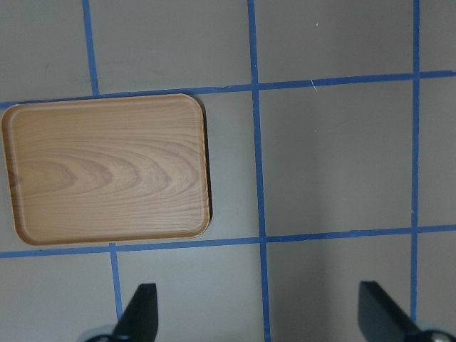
How far ahead, along the approach direction, is the tray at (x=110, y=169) from the gripper fingers? -> 357 millimetres in the pointing direction.
sideways move needed to align with the tray? -> Best guess: 199 millimetres left.
how much up/down does the arm need to go, in the gripper frame, to face the tray straight on -> Jog 24 millimetres up.
